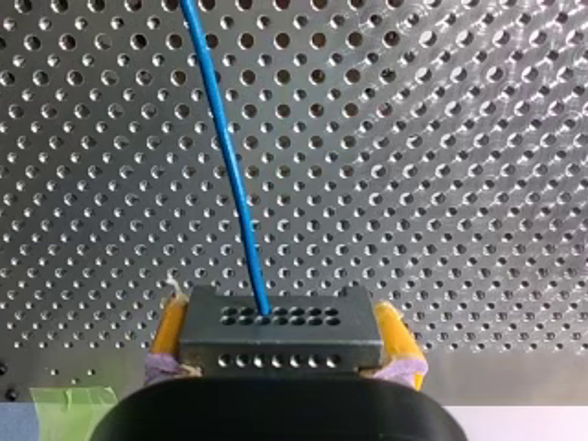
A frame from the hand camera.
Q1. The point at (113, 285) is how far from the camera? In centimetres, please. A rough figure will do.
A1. Roughly 39 cm

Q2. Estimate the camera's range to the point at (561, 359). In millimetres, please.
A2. Roughly 425 mm

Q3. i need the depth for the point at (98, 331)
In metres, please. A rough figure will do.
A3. Roughly 0.41 m

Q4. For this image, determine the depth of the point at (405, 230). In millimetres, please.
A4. Roughly 365 mm

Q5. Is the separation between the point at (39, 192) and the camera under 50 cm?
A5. Yes

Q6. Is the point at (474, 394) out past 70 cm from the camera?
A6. No

